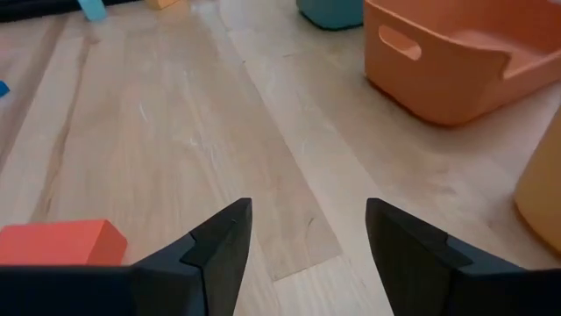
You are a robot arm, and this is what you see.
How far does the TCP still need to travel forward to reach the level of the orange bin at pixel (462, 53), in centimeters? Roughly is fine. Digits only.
10
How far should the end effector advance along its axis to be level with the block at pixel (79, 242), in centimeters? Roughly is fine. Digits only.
3
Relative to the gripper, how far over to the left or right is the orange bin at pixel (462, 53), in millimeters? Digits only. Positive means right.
109
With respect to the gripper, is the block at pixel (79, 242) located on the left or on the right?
left
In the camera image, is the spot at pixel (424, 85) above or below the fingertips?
above
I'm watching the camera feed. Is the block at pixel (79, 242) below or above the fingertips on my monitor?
below
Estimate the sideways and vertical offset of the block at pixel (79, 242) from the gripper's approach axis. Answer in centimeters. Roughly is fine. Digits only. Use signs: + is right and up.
[-12, -4]
